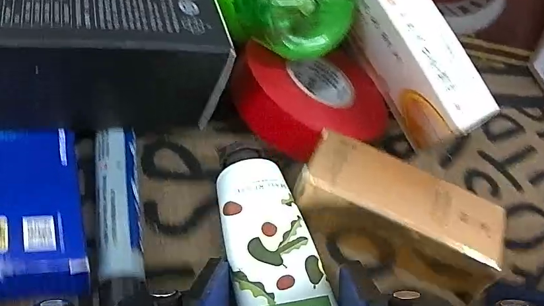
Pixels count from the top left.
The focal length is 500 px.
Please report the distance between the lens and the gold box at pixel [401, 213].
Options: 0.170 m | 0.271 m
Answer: 0.170 m
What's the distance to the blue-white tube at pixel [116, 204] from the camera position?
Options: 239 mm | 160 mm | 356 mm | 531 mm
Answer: 160 mm
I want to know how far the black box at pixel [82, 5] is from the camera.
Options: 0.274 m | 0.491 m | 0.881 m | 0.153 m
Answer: 0.153 m
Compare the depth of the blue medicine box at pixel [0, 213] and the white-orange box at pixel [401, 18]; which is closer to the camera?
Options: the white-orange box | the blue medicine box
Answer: the blue medicine box
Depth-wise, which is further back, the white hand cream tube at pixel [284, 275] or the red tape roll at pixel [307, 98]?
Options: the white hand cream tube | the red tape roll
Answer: the red tape roll
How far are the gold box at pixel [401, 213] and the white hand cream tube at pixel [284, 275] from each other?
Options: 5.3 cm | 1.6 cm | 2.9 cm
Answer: 5.3 cm
